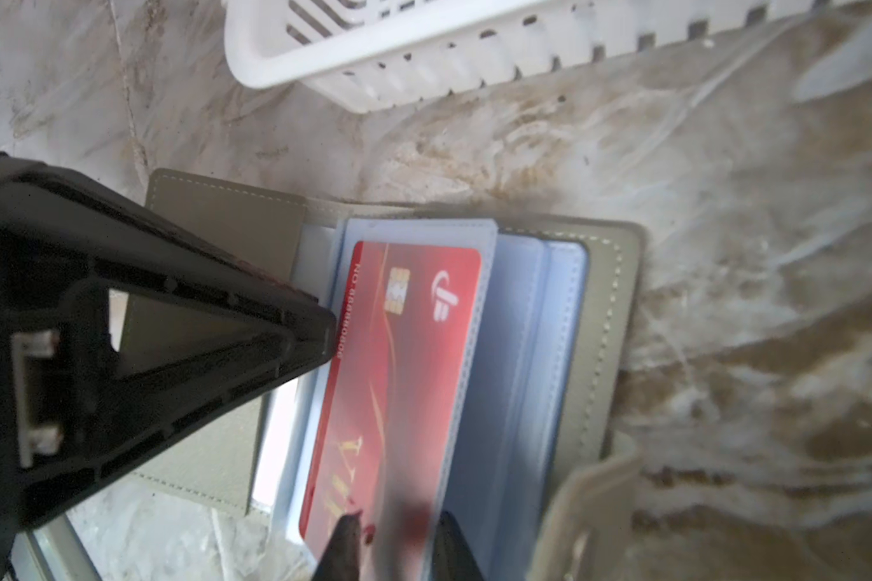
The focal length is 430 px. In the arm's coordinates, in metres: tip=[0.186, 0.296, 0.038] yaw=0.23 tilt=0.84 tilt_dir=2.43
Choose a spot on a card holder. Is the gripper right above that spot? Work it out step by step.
Card holder: pixel (603, 324)
Where the gripper would land: (403, 535)
Gap right in the image ≈ 0.042 m
Gap up in the image ≈ 0.044 m
Image right, in the arm's axes = (cos(yaw), sin(yaw)) = (cos(0.23), sin(0.23)) = (0.974, 0.228)
Image up, in the arm's axes = (-sin(yaw), cos(yaw)) = (-0.228, 0.974)
Move = gap right × image right + gap up × image up = 0.042 × (0.974, 0.228) + 0.044 × (-0.228, 0.974) = (0.031, 0.052) m
New position = tip + move = (0.186, 0.296) + (0.031, 0.052) = (0.217, 0.348) m
Distance to move = √(0.031² + 0.052²) = 0.061 m
Lined up (within 0.02 m)? 0.061 ≥ 0.02, so no
